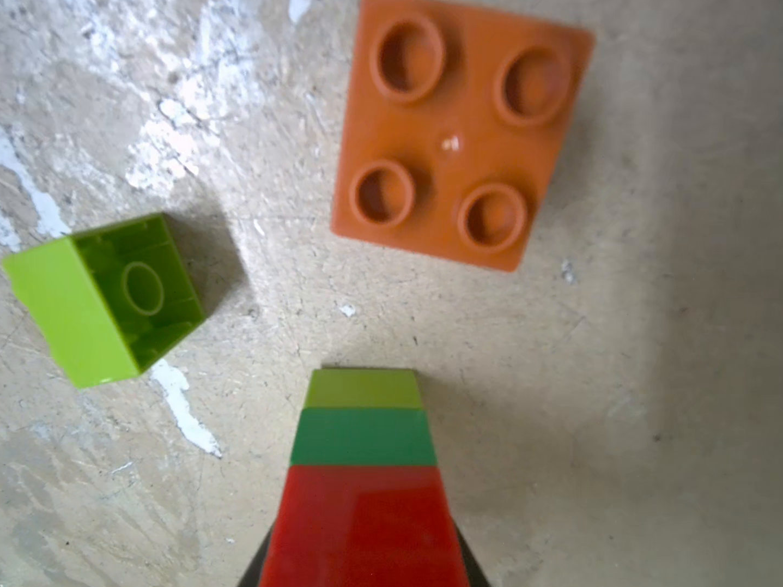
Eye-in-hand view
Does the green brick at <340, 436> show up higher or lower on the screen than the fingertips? higher
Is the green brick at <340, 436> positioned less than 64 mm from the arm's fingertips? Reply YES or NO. YES
